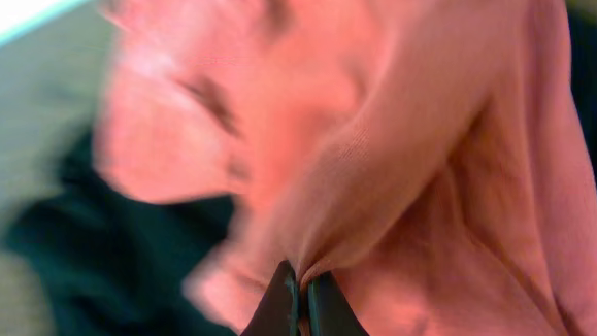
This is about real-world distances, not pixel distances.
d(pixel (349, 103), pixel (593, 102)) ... 9.9 centimeters
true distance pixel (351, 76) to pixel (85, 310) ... 18.5 centimeters
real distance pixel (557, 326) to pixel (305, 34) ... 16.8 centimeters
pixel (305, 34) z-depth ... 17.7 centimeters
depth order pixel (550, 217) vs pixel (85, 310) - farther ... pixel (85, 310)
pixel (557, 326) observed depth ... 12.3 centimeters
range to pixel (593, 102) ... 13.3 centimeters
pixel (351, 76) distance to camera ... 16.4 centimeters
